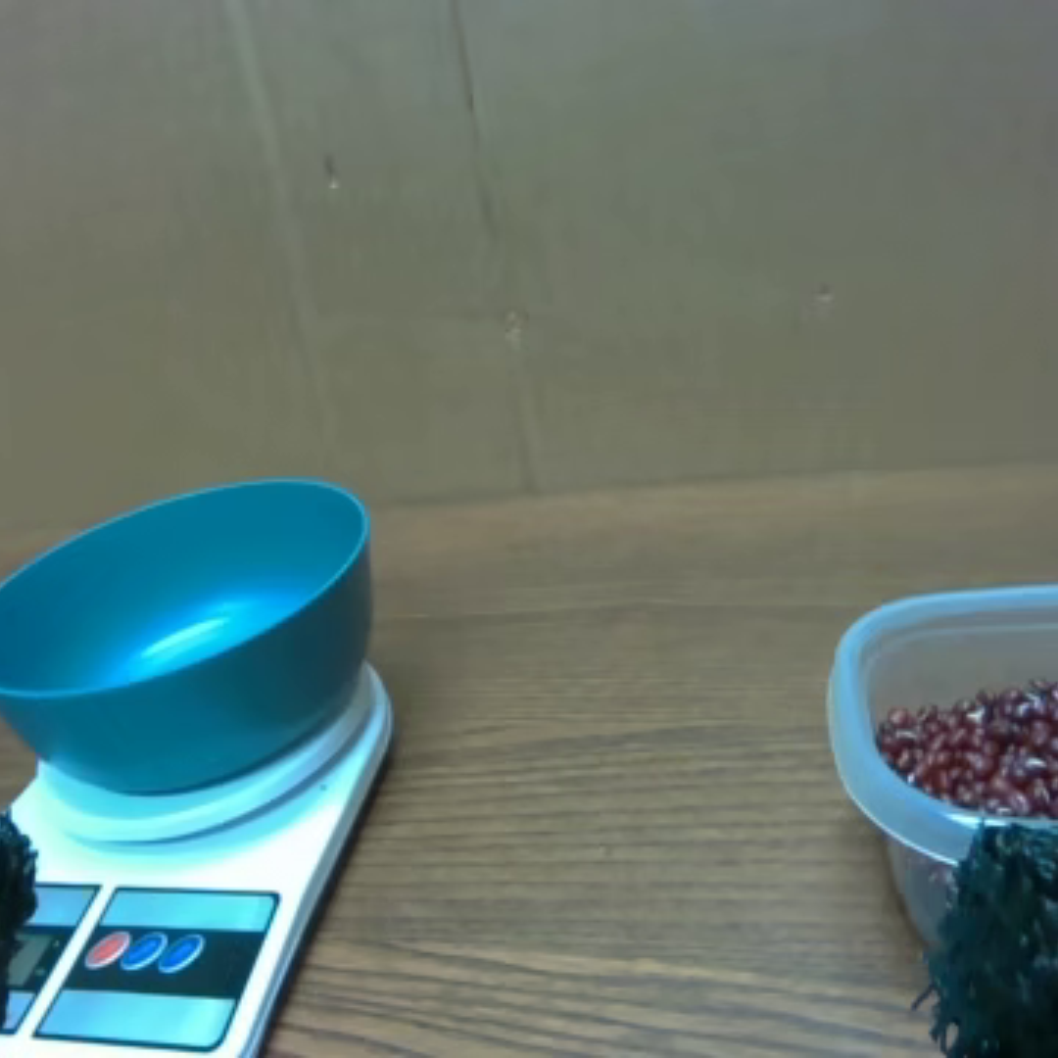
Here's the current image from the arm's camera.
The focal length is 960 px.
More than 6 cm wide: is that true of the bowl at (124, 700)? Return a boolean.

true

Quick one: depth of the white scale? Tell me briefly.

It's 34.6 cm away.

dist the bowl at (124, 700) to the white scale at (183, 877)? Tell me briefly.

About 7.5 cm, straight-line.

